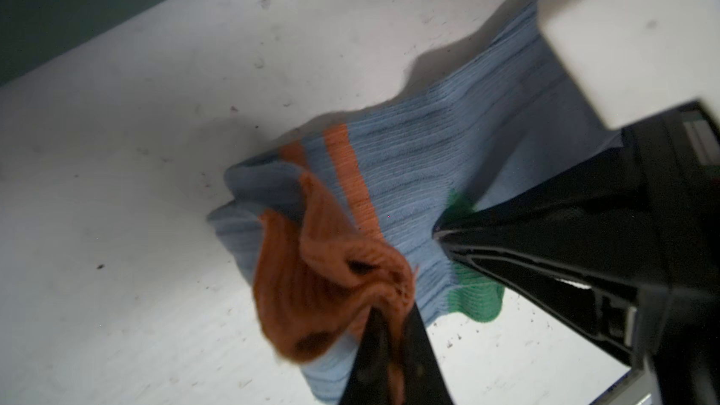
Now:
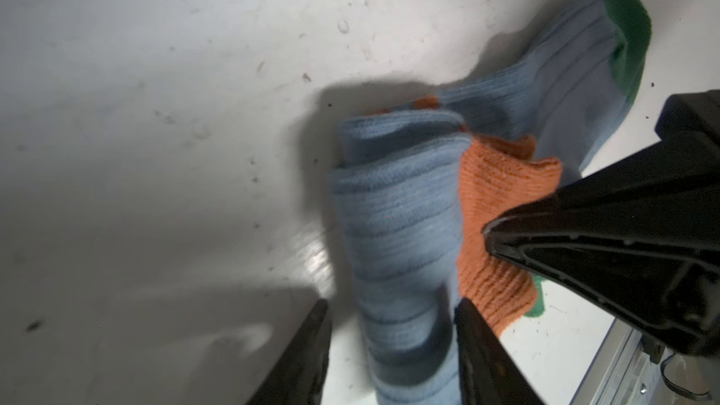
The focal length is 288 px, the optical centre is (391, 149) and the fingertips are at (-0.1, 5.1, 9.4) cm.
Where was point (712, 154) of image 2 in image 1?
[622, 176]
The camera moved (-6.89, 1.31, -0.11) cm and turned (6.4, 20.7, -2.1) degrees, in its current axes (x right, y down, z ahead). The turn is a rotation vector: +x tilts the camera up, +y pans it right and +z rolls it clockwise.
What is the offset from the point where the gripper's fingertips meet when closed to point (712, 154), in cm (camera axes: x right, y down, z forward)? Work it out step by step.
Same point in image 1: (622, 176)
Lens distortion: small
With the camera's turn undone = (622, 176) rotated by (-6.4, -20.7, 2.1) degrees = (486, 207)
Disparity in x = 486 - 712 = -226 px
Pixels from centre = 486 - 391 = 95 px
Depth = (focal length * move right - pixels from centre * move ahead) / disparity = (288 * (-6.89) - 95 * (-0.11)) / (-226) = (-1984.32 - (-10.45)) / (-226) = -1973.87 / (-226) = 8.7 cm
Right of the camera = (x - centre x) * depth / focal length = (712 - 391) * 8.7 / 288 = 9.7 cm
Down from the camera = (y - centre y) * depth / focal length = (154 - 149) * 8.7 / 288 = 0.2 cm
From the fingertips = (right, down, depth) - fingertips = (9.7, 0.2, 8.7) - (-0.1, 5.1, 9.4) = (9.8, -4.9, -0.7) cm
Between the fingers? no
